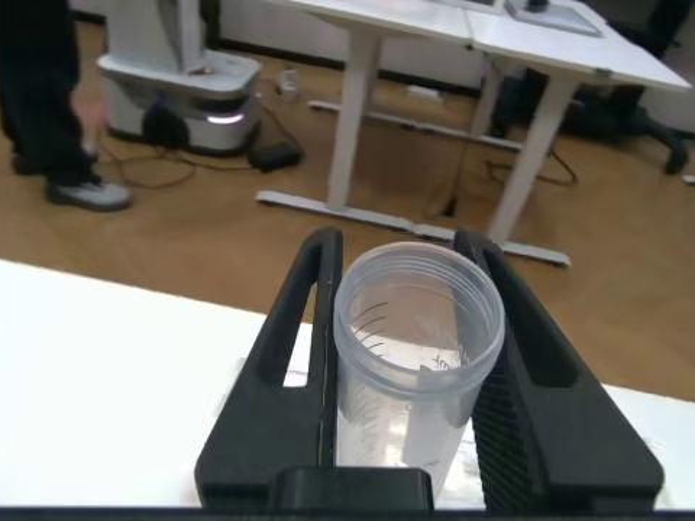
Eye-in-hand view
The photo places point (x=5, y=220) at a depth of 1.5 m.
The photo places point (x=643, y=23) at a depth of 2.5 m.
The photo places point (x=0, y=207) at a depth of 1.5 m.
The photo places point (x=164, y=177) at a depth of 1.8 m.
